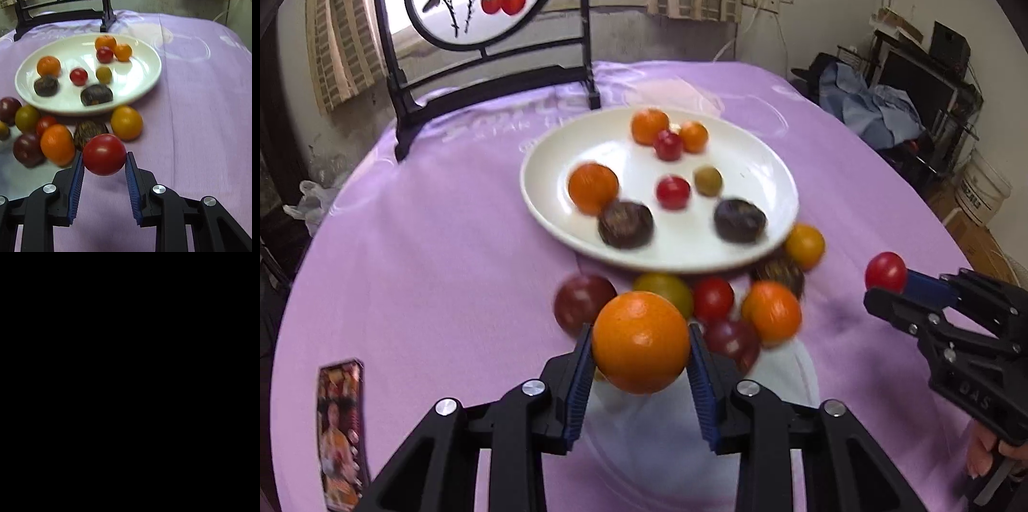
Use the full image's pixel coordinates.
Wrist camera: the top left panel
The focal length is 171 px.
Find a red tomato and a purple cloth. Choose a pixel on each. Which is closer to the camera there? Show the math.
Red tomato: at (104, 154), depth ≈ 10.8 cm
Purple cloth: at (215, 119), depth ≈ 20.3 cm
Comparison: 10.8 < 20.3
Closer to the camera: red tomato
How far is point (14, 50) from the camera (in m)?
0.440
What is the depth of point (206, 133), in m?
0.191
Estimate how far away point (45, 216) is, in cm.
5.6
